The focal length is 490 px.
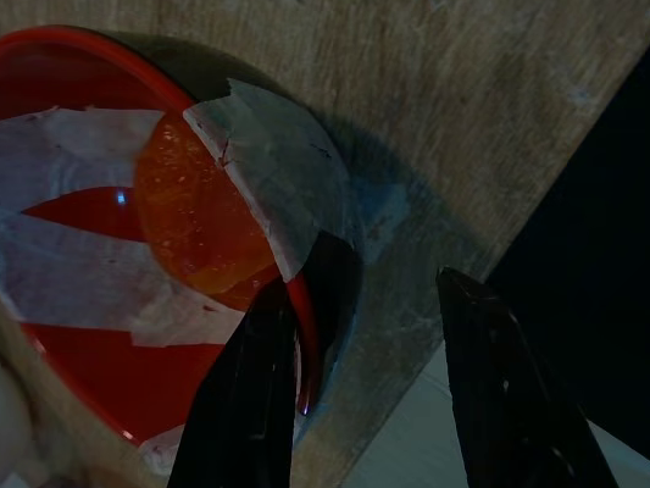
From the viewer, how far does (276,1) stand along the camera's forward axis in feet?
0.439

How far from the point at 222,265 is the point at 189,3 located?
0.084 m

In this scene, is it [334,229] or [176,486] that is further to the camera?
[334,229]

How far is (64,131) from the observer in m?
0.145

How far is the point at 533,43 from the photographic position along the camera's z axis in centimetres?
10.6

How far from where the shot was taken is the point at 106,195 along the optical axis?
164mm

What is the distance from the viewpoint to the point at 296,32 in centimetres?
13.4

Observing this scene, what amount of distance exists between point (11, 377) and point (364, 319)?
0.310 metres

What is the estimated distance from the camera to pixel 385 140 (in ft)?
0.442

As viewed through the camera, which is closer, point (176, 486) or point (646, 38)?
point (176, 486)

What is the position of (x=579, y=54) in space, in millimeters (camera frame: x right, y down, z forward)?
(55, -41, 103)

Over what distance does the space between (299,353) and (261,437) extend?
0.025 meters

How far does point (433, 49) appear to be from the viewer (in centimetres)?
11.7

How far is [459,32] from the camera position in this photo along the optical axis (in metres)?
0.113

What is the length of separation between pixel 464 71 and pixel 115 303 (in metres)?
0.139

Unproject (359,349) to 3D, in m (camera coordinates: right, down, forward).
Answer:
(0.012, 0.038, 0.175)

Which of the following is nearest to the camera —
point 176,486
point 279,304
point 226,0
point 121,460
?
point 176,486
